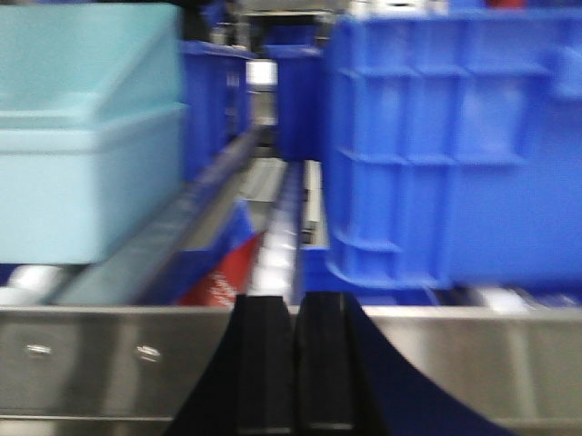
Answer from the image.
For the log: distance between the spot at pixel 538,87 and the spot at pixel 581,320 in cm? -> 12.2
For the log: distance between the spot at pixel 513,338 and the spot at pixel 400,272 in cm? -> 7.4
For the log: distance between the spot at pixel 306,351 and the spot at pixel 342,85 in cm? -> 22.2
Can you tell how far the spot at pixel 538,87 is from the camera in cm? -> 24.4
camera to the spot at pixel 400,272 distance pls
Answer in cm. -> 28.3
